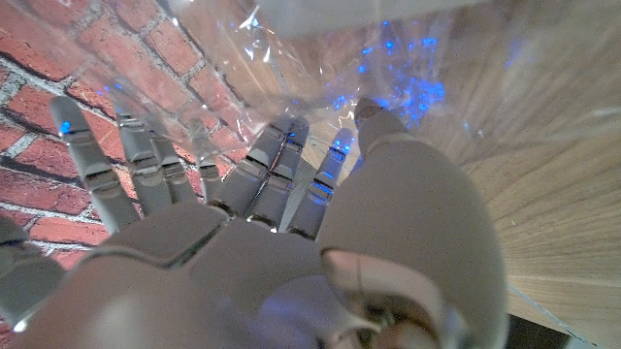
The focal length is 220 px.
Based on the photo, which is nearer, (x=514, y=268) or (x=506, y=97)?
(x=506, y=97)

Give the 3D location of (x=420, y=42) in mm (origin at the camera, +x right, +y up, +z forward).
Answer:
(53, 64, 106)

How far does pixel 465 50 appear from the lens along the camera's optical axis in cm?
9.6

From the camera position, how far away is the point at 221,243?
6.2 centimetres

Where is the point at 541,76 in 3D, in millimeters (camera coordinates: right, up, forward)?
(89, 38, 84)

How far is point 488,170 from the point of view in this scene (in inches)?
5.73

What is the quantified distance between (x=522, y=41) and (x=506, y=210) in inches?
5.12

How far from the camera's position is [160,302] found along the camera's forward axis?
47 mm

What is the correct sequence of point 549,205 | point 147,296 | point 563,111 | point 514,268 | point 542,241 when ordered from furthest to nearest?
point 514,268 > point 542,241 > point 549,205 > point 563,111 > point 147,296

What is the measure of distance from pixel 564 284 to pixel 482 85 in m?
0.202

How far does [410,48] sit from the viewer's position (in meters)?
0.112

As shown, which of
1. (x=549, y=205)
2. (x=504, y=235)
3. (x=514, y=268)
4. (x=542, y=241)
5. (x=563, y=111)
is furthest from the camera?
(x=514, y=268)

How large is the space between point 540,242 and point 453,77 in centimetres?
15.0

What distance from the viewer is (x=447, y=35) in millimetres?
96

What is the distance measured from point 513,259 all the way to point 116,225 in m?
0.351

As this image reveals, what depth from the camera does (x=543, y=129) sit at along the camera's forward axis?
0.328ft

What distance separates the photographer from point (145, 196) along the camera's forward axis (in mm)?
167

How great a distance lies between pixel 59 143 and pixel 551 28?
1.932 feet

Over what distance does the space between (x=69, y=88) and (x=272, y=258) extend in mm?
490

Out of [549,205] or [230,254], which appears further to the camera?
[549,205]

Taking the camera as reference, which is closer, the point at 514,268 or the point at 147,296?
the point at 147,296

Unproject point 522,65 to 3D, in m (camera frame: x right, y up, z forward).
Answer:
(0.083, 0.043, 0.086)

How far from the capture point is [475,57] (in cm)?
9.6
